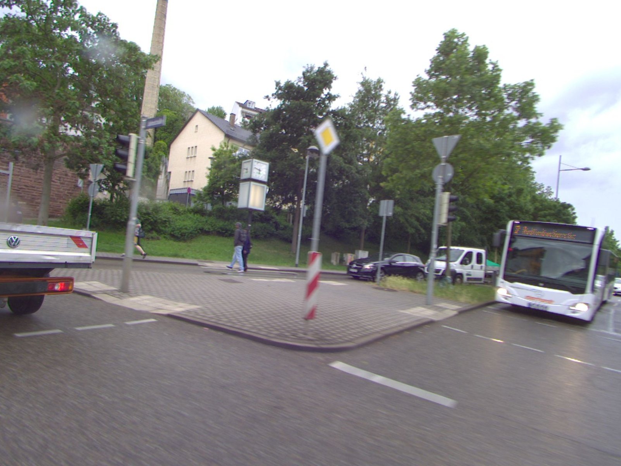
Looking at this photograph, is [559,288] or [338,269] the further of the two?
[338,269]

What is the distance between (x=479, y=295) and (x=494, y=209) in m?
19.0

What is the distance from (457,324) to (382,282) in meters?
5.88

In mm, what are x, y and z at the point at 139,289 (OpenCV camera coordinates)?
(-3819, 1207, 8383)

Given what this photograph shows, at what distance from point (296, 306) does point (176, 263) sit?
8.71 meters

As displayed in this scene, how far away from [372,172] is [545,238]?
16733 millimetres

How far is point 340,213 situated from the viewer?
91.9 feet

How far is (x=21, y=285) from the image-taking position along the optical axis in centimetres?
475

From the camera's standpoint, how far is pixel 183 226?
23788 mm

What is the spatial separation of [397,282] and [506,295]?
3.69 metres

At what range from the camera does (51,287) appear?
460 cm

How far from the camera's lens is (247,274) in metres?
15.3

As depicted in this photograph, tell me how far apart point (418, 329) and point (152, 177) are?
1945 cm

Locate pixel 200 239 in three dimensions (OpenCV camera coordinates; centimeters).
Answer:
(-729, 39, 2504)

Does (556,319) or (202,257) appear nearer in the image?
(556,319)

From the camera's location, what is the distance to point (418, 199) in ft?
110

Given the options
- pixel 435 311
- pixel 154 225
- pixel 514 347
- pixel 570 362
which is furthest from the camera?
pixel 154 225

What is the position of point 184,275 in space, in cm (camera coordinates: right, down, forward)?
(-413, 132, 1237)

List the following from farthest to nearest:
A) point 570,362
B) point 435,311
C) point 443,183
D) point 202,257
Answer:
point 202,257, point 443,183, point 435,311, point 570,362

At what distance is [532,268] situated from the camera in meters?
14.0

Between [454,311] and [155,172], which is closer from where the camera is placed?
[454,311]

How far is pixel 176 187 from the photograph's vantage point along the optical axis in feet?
152

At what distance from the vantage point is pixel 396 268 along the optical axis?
18.1 metres
